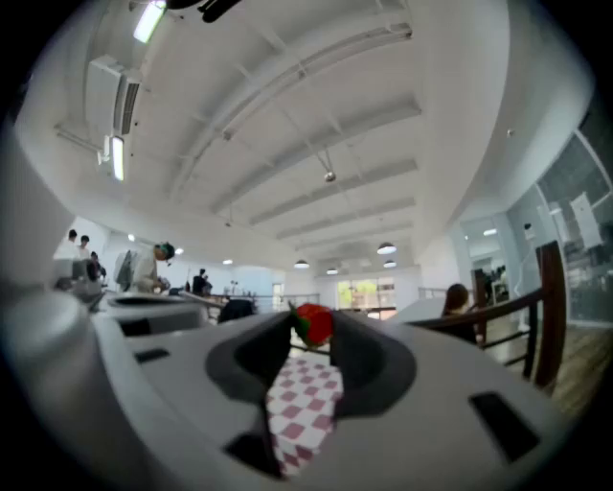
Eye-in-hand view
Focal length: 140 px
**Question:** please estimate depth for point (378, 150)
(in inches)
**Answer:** ~103.7 in.

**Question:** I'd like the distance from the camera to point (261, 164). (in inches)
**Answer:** ~117.5 in.

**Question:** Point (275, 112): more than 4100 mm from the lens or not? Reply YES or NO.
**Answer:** NO.

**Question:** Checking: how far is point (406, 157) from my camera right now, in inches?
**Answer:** ~107.0 in.

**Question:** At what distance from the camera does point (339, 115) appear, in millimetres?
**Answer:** ~1954 mm.

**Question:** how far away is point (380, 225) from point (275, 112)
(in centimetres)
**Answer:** ~547.5 cm.

